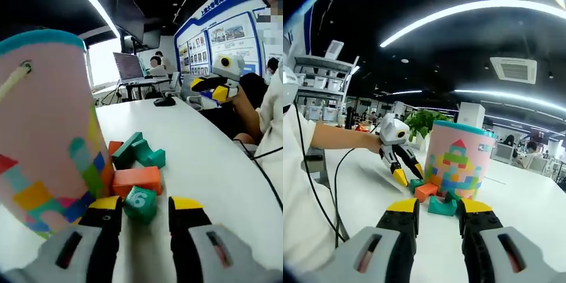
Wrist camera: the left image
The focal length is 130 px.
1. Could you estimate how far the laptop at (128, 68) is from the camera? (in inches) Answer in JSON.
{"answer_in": 31.8}
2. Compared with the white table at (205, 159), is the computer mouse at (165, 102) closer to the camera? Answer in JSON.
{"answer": false}
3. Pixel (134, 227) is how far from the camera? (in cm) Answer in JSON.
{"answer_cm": 11.9}
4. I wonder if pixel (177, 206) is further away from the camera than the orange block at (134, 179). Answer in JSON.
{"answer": false}
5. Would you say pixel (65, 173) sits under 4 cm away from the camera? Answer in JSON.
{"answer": false}
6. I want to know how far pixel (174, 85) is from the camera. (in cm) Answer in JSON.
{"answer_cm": 217.4}
